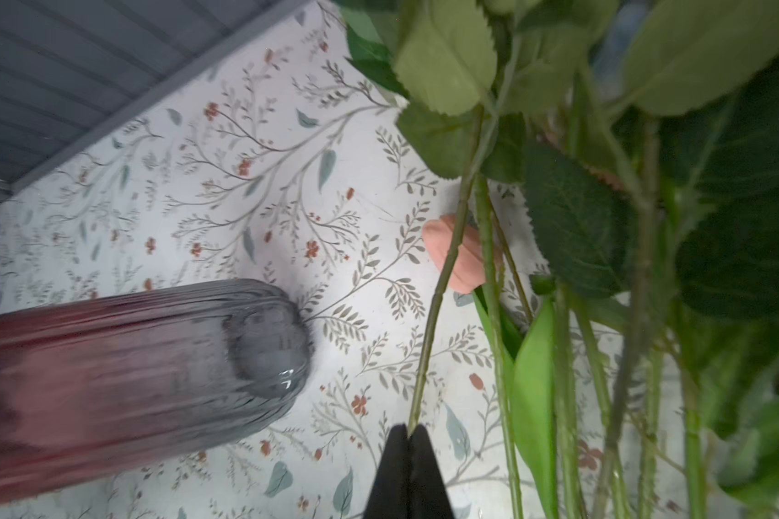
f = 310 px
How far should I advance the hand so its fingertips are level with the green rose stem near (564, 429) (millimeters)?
The gripper's remaining advance to be level with the green rose stem near (564, 429) is 34 millimeters.
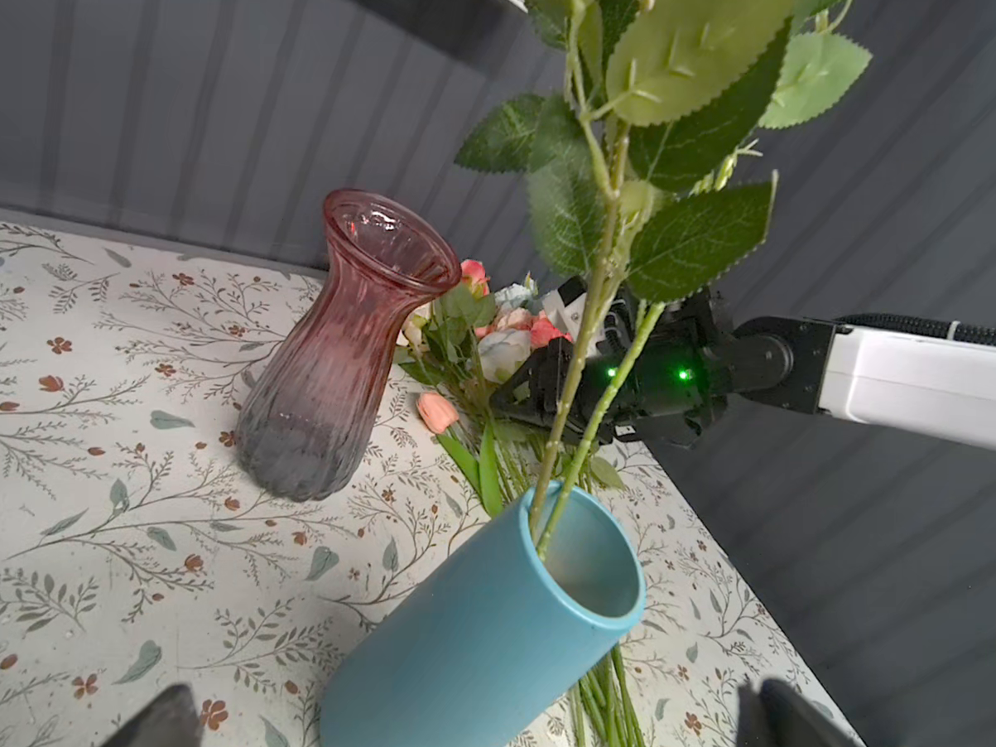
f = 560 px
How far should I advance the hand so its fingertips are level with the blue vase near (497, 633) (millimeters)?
The gripper's remaining advance to be level with the blue vase near (497, 633) is 112 millimeters.
